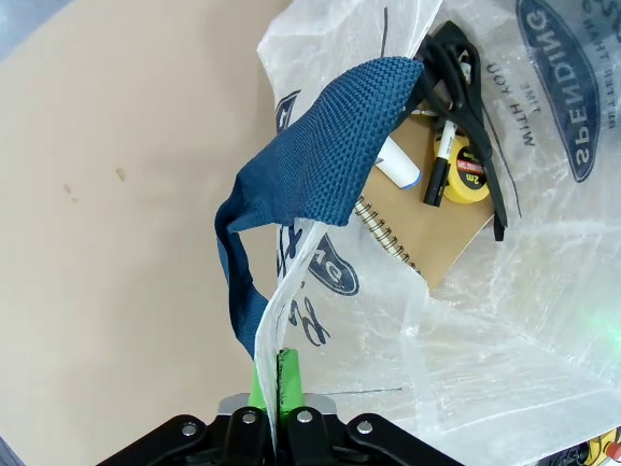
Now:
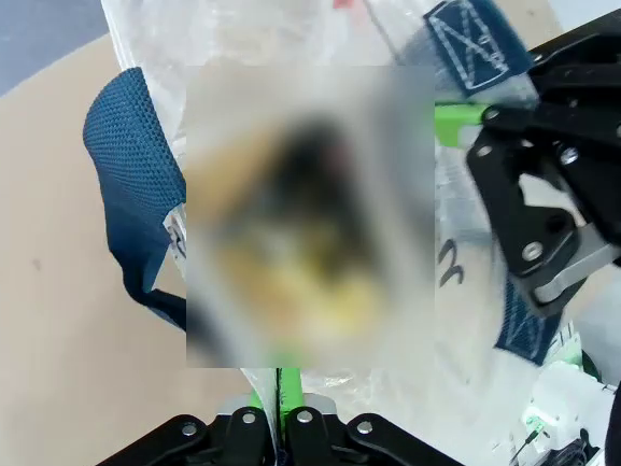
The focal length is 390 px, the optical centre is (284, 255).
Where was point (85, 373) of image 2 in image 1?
[179, 294]
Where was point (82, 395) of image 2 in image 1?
[175, 320]
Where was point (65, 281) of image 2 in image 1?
[155, 190]
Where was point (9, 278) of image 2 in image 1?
[87, 194]
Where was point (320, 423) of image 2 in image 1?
on the gripper
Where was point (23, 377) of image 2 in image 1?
[104, 306]
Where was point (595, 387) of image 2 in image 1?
out of view
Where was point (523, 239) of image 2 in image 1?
on the gripper
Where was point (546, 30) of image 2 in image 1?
out of view
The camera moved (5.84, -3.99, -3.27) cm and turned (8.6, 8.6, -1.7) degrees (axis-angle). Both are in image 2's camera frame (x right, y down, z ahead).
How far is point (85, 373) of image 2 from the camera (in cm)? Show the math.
In image 1: (179, 294)
Lens distortion: too large to triangulate
Depth by eye ≈ 36.3 cm
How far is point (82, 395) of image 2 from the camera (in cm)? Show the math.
In image 1: (175, 320)
Lens distortion: too large to triangulate
Depth by eye ≈ 36.3 cm
